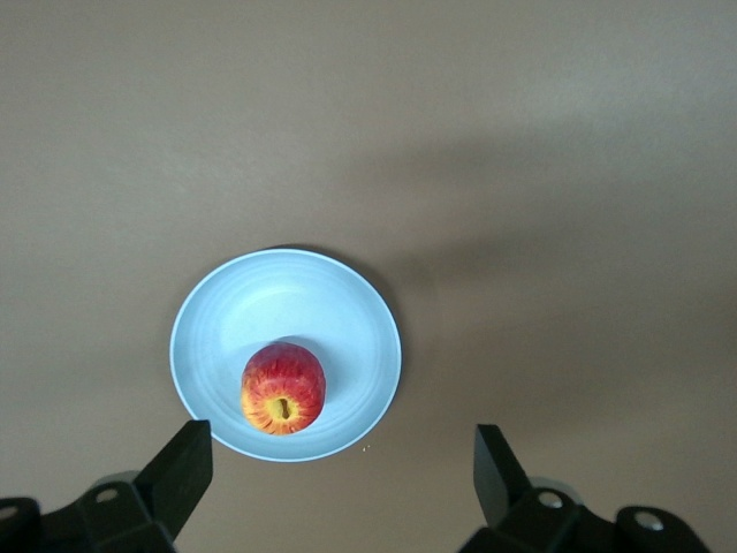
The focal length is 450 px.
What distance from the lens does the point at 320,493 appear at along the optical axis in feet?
1.477

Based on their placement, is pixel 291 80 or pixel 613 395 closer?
pixel 291 80

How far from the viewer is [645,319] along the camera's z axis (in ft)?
1.378

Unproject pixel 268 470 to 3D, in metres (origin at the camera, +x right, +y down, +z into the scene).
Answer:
(-0.102, 0.188, 0.441)

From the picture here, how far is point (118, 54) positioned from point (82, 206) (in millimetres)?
126

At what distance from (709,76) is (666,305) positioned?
0.200 metres

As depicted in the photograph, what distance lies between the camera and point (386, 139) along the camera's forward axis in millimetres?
370

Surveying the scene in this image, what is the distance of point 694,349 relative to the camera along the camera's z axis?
16.94 inches

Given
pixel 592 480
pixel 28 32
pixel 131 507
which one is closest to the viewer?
pixel 131 507

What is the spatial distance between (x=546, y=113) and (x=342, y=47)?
176 mm

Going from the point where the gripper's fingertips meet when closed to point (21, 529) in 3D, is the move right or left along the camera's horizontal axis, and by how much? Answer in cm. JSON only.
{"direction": "left", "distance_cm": 6.4}

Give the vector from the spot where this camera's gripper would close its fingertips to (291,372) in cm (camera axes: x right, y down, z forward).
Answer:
(-5.3, 1.0, 18.8)

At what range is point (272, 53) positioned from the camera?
13.80 inches

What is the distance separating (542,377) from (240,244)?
1.012 feet

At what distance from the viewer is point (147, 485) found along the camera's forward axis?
0.114m

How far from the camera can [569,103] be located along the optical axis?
37.0cm

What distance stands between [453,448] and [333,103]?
1.120ft

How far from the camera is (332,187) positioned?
37.7 centimetres

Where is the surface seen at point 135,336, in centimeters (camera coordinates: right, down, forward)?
(-21.4, 5.0, 40.1)

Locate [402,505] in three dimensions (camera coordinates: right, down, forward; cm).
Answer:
(3.1, 23.0, 45.7)

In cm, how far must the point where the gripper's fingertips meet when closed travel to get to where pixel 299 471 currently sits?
31.2

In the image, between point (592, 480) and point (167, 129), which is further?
point (592, 480)

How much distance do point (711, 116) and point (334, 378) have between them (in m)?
0.399

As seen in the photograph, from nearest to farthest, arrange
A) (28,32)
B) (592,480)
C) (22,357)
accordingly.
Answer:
(28,32) < (22,357) < (592,480)

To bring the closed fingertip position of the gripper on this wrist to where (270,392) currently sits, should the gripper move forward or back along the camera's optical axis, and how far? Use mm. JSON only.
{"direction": "forward", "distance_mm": 185}

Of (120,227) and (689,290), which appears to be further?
(689,290)

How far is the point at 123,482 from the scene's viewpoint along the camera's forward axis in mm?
111
